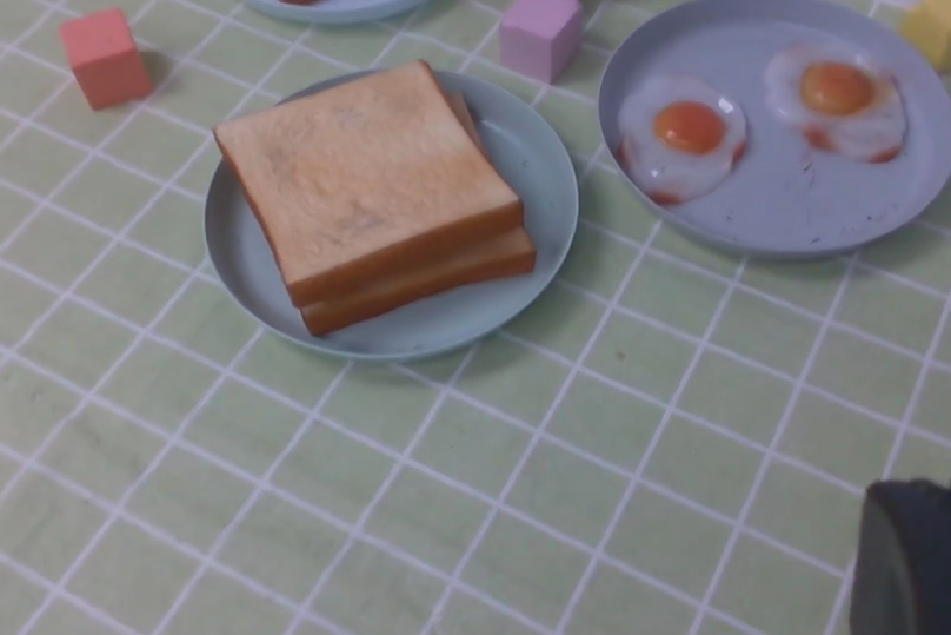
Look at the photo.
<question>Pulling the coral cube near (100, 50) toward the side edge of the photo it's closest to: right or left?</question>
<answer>left</answer>
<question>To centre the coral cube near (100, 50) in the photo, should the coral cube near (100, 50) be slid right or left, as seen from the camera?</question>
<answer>right</answer>
